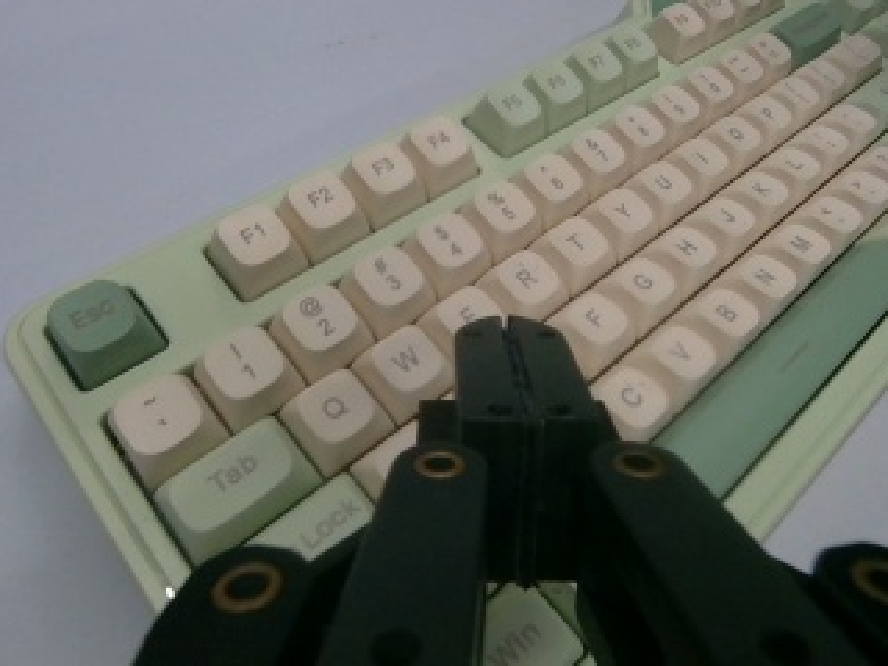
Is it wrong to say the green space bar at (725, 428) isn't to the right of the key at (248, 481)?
Yes
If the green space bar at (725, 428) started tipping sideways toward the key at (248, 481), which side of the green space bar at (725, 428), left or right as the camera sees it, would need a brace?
Left
